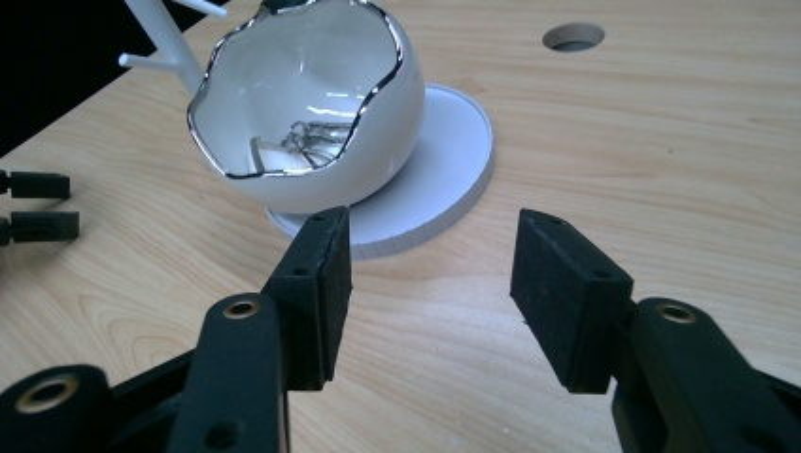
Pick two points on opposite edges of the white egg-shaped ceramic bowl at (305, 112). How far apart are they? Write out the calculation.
Actual span ≈ 13.5 cm
Edges: (189, 106), (422, 106)
Span in the image = 422 - 189 = 233 px
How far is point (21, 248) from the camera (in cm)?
34.3
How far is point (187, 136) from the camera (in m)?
0.40
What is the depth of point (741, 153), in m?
0.23
